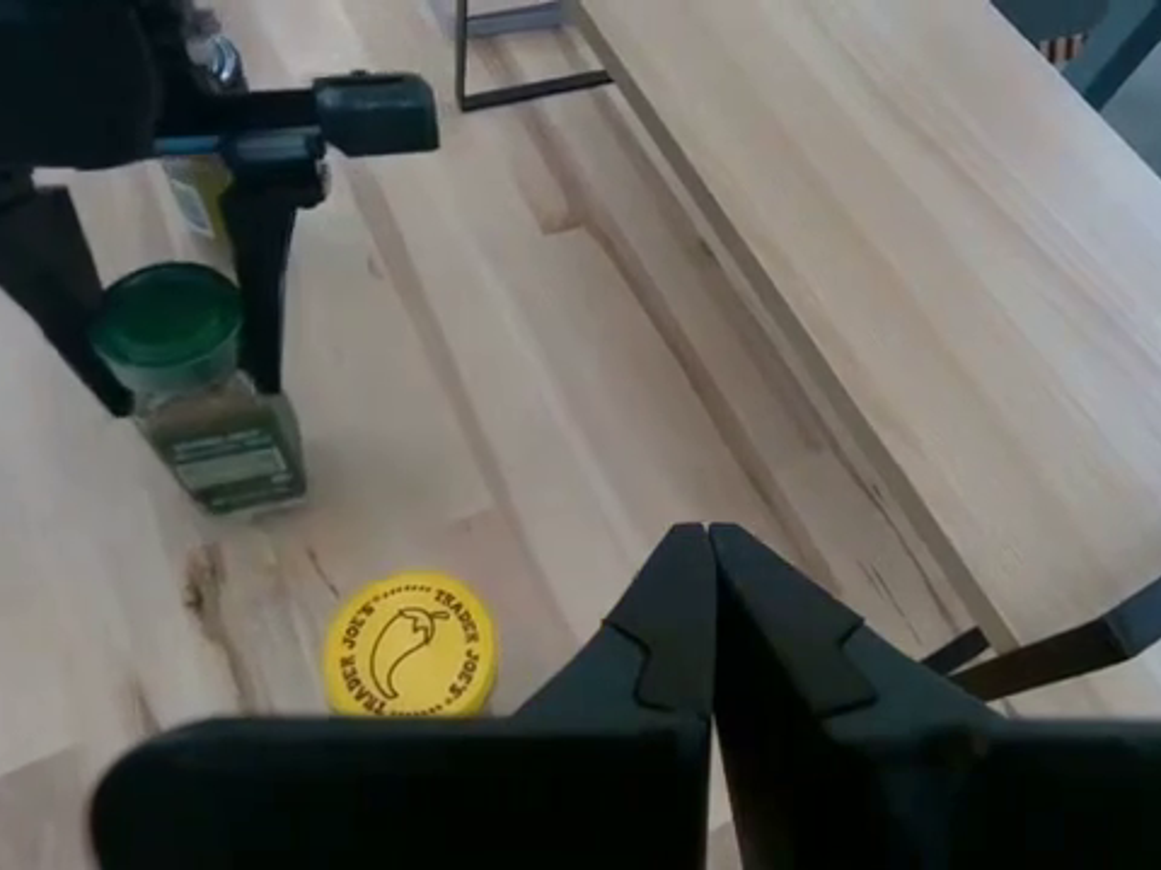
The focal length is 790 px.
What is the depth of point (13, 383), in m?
0.347
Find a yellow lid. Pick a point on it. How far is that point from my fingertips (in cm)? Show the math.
Where the fingertips would meet: pixel (711, 563), depth ≈ 10.9 cm
Yellow lid: pixel (409, 656), depth ≈ 21.9 cm
Forward = object depth - fingertip depth = 21.9 - 10.9 = 11.0 cm
Right of the fingertips ≈ -7.3 cm
Down from the fingertips ≈ 4.5 cm
Distance = sqrt(forward^2 + right^2 + down^2) = sqrt(11.0^2 + (-7.3)^2 + 4.5^2) = 13.9 cm
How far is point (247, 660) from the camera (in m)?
0.312
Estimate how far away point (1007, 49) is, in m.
0.349
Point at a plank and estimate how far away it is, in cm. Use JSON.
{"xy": [1082, 390], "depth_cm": 26.2}
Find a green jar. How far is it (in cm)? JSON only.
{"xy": [221, 431], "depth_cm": 27.5}
